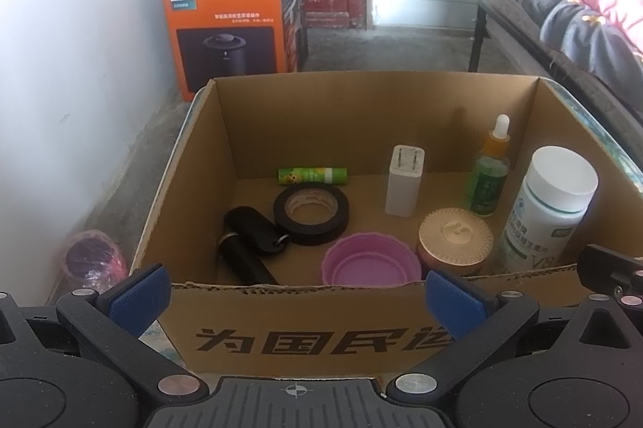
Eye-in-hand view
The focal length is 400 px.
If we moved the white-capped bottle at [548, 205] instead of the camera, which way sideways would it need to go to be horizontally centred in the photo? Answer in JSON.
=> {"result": "left"}
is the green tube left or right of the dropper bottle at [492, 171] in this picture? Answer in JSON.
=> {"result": "left"}
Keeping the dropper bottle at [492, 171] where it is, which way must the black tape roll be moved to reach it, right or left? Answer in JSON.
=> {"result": "right"}
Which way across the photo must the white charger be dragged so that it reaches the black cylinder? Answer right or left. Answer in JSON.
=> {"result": "left"}
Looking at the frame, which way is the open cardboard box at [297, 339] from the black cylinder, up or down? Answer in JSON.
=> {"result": "down"}
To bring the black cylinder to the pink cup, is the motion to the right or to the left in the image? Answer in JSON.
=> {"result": "right"}
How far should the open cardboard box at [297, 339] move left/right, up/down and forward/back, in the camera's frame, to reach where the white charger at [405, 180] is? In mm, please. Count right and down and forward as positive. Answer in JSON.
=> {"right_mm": 87, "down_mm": -81, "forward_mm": 121}
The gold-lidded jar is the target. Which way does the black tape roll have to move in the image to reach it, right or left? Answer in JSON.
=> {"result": "right"}
